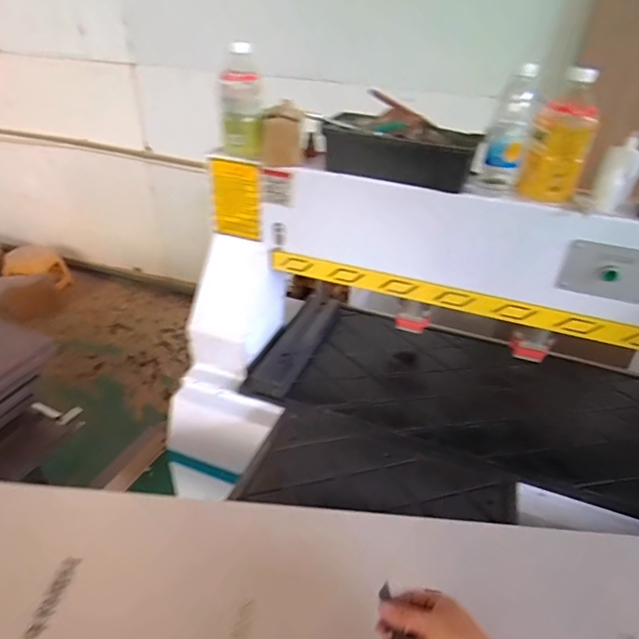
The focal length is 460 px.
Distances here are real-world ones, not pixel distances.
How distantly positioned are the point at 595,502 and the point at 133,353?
2.280 meters

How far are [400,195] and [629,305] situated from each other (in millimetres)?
474

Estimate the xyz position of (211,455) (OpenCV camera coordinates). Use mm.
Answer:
(-253, 319, 1070)

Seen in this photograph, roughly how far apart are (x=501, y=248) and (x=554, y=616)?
0.616 metres

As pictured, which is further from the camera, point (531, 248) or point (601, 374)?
point (601, 374)

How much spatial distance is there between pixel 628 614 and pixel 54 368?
232.0 cm

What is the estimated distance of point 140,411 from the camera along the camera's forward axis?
197.4 cm

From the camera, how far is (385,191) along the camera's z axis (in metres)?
0.907

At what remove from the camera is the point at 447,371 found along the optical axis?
115.5 cm

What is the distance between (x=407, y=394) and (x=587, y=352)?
610 mm

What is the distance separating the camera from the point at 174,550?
0.716 meters

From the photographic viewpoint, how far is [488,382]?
3.669 feet

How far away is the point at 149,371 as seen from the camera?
238.7cm

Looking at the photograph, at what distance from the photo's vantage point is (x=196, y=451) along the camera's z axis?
107.6 centimetres

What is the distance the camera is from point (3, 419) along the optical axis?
138.2cm

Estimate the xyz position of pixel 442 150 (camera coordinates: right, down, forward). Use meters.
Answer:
(0.210, -0.289, 0.782)

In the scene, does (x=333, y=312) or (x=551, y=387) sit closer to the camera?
(x=551, y=387)

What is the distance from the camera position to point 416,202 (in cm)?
90.2

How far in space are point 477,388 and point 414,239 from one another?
0.402m

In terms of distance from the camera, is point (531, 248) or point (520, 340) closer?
point (531, 248)

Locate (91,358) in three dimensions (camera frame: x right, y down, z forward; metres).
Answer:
(-1.170, 0.200, 2.351)

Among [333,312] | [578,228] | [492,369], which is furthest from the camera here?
[333,312]

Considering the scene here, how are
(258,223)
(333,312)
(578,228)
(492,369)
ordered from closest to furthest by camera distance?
(578,228) < (258,223) < (492,369) < (333,312)
